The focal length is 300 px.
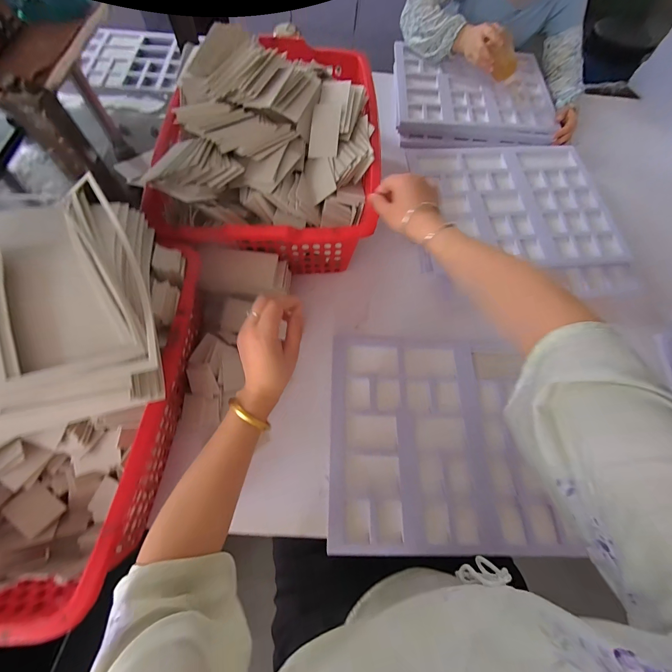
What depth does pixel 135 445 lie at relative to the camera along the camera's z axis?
35.6cm

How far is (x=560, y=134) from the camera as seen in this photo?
79.1 centimetres

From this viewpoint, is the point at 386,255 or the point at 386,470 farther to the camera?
the point at 386,255

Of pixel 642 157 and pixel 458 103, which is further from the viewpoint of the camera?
pixel 642 157

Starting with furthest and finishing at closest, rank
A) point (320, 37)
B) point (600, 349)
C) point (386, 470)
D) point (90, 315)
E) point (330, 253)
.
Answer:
1. point (320, 37)
2. point (330, 253)
3. point (386, 470)
4. point (90, 315)
5. point (600, 349)

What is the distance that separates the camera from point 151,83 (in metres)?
0.849

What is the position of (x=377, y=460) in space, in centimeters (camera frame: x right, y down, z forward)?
(6.9, 20.8, 50.6)

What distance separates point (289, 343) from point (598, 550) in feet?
1.103

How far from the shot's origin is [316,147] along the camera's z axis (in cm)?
55.6

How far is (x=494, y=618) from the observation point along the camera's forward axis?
0.231 m

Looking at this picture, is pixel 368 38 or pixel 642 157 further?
pixel 368 38

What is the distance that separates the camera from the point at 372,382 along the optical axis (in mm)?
557

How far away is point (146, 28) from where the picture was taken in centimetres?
95.5

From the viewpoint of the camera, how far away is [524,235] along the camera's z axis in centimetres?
64.1

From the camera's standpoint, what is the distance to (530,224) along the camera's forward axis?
658 mm

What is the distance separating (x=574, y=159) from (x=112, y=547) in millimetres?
1123

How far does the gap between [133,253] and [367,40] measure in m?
1.998

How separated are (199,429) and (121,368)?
207 millimetres

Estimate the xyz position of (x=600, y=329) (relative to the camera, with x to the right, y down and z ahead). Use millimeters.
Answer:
(217, -5, 250)

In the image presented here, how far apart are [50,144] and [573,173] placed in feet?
3.215

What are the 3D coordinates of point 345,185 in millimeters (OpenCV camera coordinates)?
(17, -279, 567)

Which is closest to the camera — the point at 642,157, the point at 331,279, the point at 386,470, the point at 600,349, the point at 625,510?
the point at 625,510

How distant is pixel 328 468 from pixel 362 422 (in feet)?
0.309
